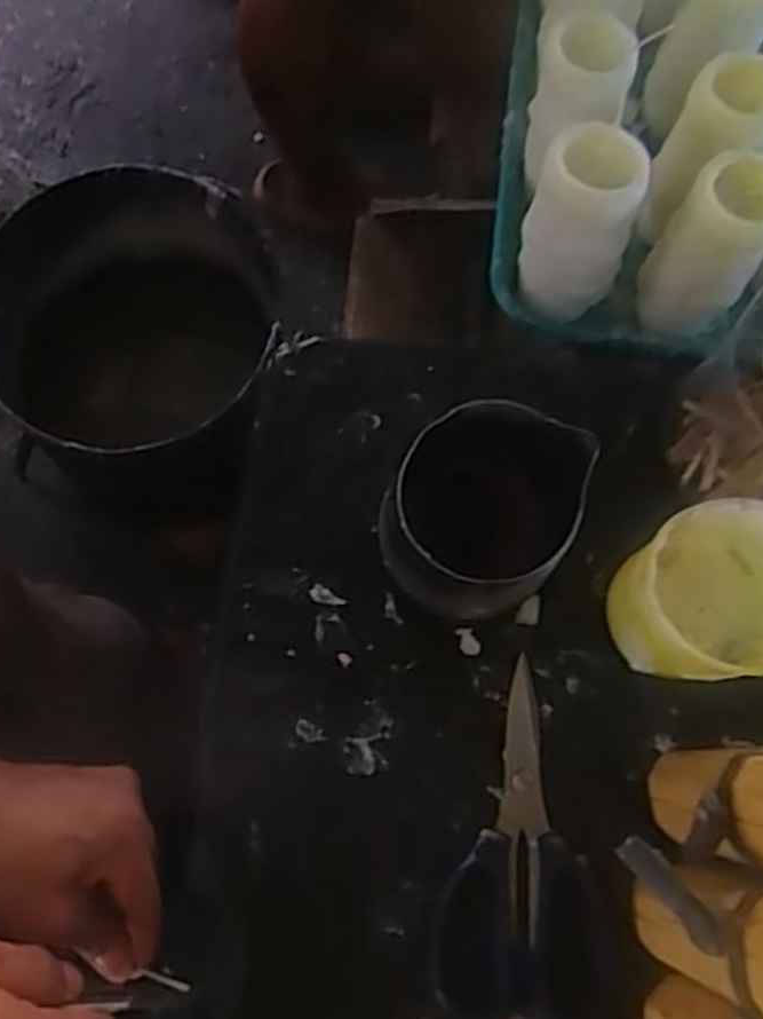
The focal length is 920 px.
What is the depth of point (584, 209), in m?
0.481
